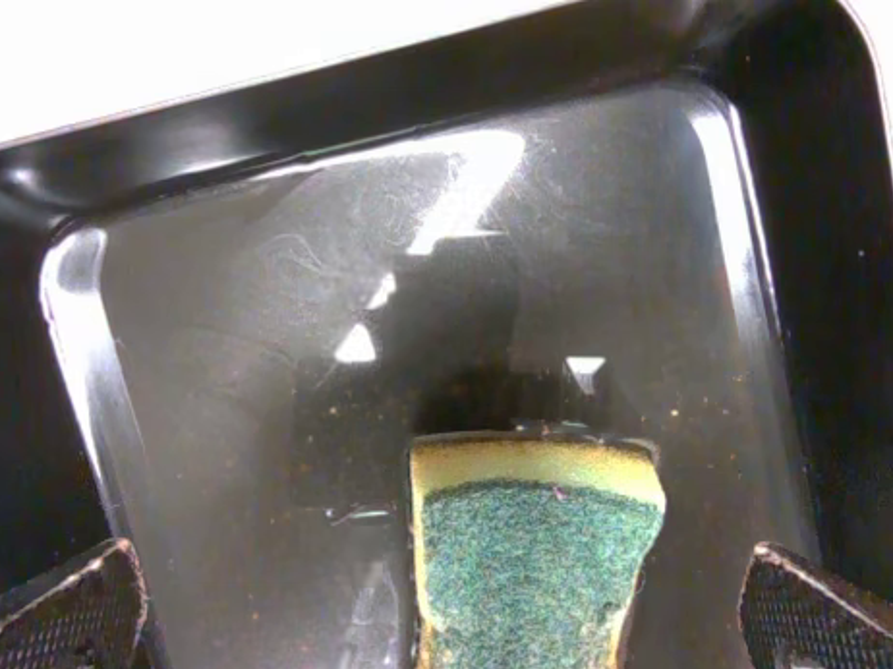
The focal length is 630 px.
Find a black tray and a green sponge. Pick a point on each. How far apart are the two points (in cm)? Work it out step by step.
Black tray: pixel (261, 279), depth ~ 15.1 cm
Green sponge: pixel (536, 509), depth ~ 12.5 cm
Gap across the image ~ 7.9 cm
Depth gap = 15.1 - 12.5 = 2.6 cm
Straight-line distance = sqrt(gap across the image**2 + depth gap**2) = sqrt(7.9**2 + 2.6**2) = 8.3 cm
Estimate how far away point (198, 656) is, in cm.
16.1
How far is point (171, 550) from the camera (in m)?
0.158
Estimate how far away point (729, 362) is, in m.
0.152
